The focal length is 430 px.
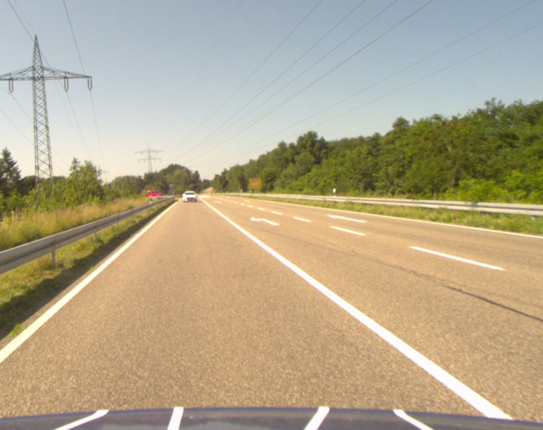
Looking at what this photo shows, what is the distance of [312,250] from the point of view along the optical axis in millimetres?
11562

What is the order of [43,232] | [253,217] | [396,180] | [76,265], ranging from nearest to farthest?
[76,265], [43,232], [253,217], [396,180]

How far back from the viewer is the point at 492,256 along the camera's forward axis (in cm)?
1066

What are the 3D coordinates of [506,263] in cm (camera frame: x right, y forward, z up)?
(442, 977, -93)

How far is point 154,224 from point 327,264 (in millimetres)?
12686

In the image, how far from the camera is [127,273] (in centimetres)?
851

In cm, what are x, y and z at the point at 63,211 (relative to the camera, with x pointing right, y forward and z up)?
(-1127, 2128, 16)

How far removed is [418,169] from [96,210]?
2359 centimetres

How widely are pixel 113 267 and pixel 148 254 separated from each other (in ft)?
6.18

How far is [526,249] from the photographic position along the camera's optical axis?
11.8 metres

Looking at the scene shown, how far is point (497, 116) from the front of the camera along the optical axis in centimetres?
5851

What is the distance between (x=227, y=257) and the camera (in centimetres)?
1042

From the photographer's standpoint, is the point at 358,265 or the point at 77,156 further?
the point at 77,156

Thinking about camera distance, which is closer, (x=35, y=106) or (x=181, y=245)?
(x=181, y=245)

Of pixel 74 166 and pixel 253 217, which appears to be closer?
pixel 253 217

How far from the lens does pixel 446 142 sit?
33649 mm

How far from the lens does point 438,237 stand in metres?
14.2

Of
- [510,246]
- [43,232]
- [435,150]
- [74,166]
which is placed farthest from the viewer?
[74,166]

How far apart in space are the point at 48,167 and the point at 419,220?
50.9 metres

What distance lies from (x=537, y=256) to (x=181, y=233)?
10.6m

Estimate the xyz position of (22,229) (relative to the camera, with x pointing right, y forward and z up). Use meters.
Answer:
(-9.26, 14.34, -0.59)

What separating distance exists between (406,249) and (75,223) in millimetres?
16398

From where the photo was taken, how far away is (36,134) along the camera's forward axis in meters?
53.4
